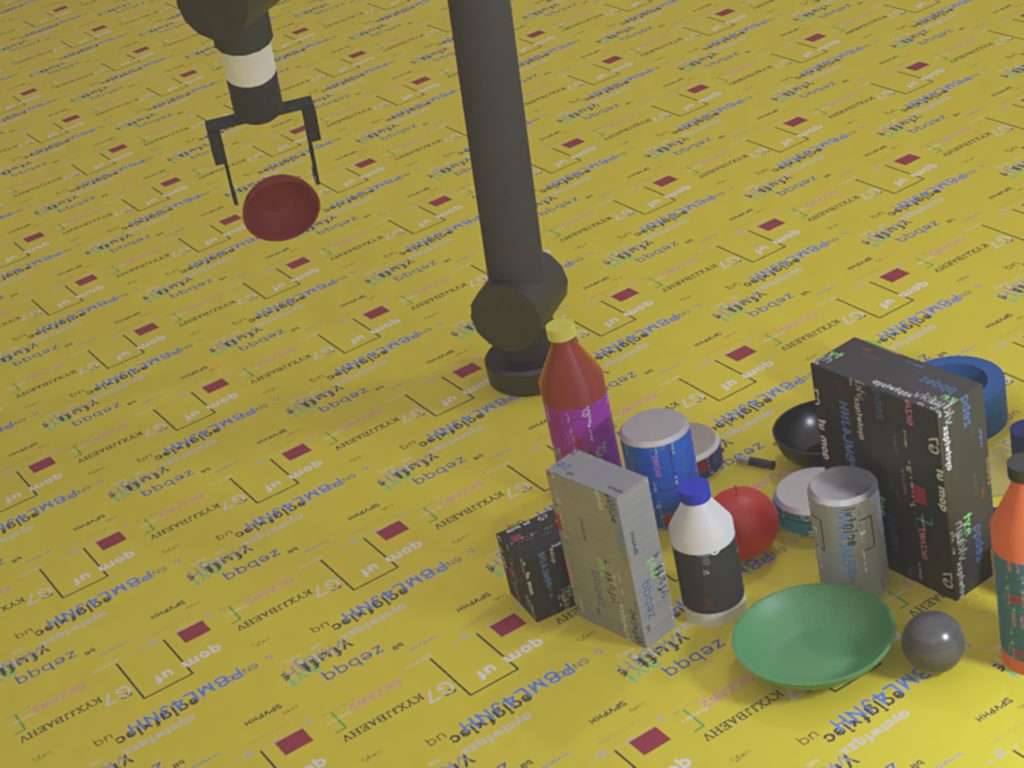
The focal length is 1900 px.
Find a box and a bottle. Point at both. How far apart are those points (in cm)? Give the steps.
Box: pixel (913, 458), depth ≈ 174.3 cm
Bottle: pixel (576, 398), depth ≈ 198.3 cm
Difference across the image ≈ 30.6 cm
Depth difference = 198.3 - 174.3 = 24.0 cm
Straight-line distance = √(difference across the image² + depth difference²) = √(30.6² + 24.0²) = 38.9 cm
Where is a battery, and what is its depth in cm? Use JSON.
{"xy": [755, 462], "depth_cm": 205.0}
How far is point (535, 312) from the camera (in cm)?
222.6
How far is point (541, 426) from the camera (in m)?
2.22
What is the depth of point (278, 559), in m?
2.09
